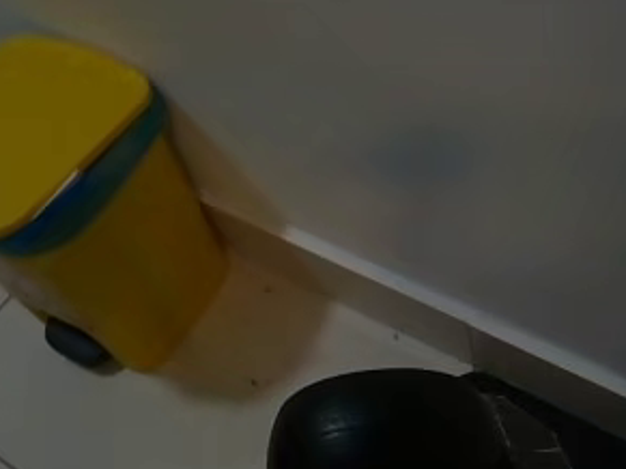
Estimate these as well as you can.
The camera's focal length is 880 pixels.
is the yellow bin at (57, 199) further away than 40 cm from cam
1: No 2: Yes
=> 2: Yes
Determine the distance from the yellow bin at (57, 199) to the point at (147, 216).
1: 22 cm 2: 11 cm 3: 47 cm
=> 2: 11 cm
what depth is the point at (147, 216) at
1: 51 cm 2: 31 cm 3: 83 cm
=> 3: 83 cm
